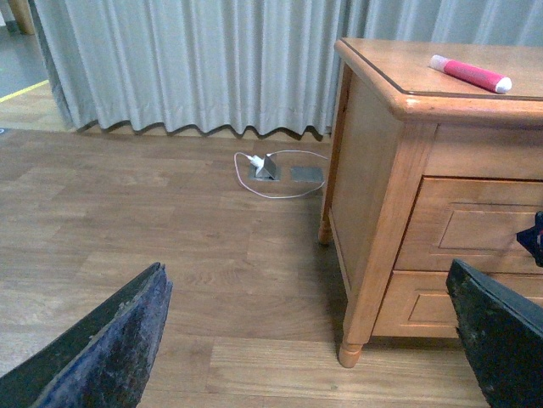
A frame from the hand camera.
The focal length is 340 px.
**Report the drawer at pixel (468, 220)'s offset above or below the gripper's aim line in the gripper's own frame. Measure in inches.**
Down 6.4 inches

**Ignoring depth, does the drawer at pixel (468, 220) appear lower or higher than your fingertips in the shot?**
Higher

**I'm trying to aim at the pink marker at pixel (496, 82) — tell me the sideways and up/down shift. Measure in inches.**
Right 8.7 inches, up 0.4 inches

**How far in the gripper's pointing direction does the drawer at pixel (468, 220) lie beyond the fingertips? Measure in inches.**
Approx. 11.5 inches

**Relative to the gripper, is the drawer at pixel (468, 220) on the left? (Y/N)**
N

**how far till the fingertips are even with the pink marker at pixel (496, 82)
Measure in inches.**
Approx. 11.1 inches

